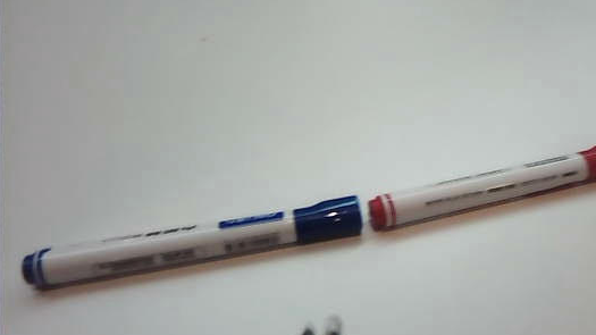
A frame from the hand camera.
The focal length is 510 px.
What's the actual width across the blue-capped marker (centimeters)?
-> 1.7 centimeters
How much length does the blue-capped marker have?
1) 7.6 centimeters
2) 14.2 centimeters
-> 2
